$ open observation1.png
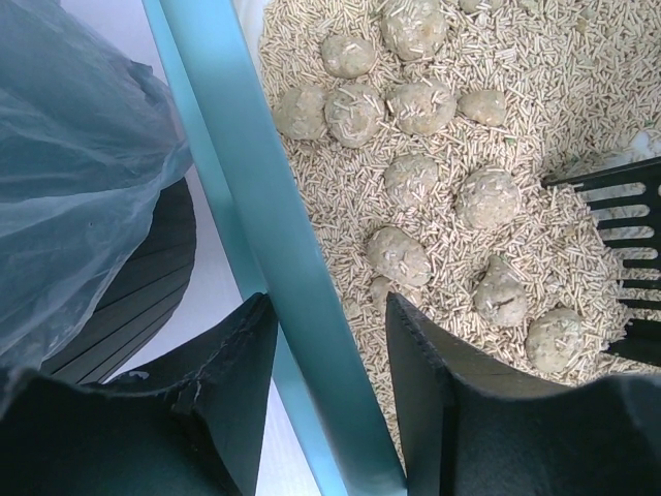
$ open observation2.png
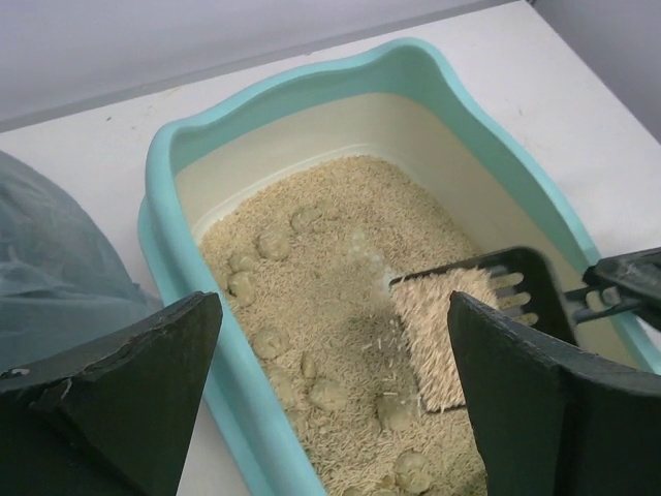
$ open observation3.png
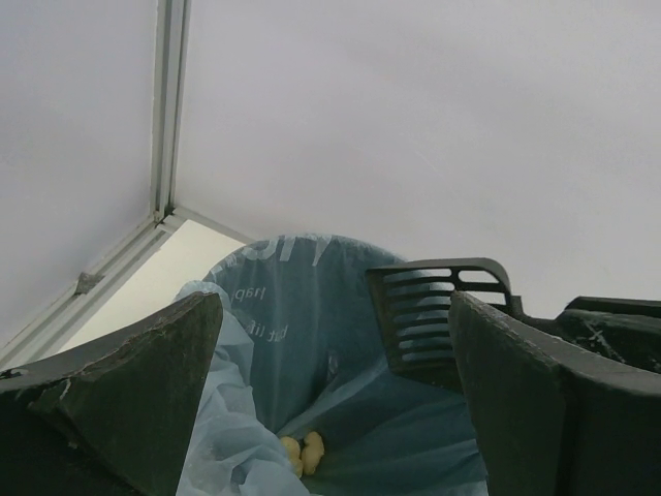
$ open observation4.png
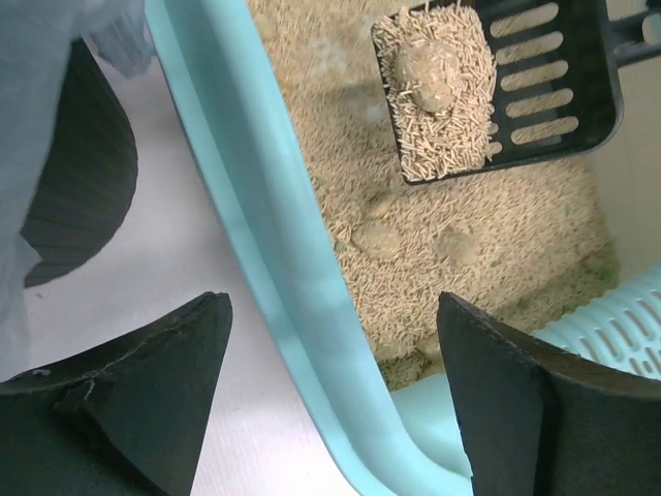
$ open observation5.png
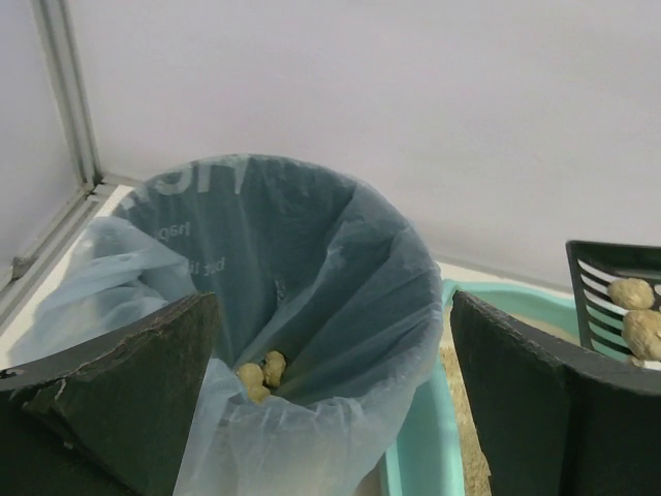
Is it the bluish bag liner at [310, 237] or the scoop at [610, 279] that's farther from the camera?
bluish bag liner

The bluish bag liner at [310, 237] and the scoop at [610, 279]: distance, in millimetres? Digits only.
247

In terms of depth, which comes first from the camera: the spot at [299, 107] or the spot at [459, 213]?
spot at [299, 107]

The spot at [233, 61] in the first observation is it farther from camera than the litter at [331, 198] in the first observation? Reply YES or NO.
NO

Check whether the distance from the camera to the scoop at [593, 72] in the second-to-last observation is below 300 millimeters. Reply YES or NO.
YES

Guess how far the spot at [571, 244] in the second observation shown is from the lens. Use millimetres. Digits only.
325

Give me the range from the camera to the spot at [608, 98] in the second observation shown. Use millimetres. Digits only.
599

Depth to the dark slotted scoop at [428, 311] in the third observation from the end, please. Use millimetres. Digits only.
305

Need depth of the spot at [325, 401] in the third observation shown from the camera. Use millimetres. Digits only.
402

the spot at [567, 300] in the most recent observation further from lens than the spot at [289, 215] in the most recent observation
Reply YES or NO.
YES

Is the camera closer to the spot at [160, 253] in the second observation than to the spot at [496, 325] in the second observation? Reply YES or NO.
NO

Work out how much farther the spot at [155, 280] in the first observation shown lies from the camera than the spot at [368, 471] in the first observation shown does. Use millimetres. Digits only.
82

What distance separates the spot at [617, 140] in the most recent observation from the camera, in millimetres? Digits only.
579

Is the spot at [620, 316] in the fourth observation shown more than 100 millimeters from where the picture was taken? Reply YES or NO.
YES

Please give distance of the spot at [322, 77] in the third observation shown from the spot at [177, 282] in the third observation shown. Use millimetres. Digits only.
362

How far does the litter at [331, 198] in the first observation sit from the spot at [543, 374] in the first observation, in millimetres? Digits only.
155

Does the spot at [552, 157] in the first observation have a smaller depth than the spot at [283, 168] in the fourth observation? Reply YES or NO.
NO

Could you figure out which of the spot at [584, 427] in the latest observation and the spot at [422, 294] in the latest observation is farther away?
spot at [422, 294] in the latest observation

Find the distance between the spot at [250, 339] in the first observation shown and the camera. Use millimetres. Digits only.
102

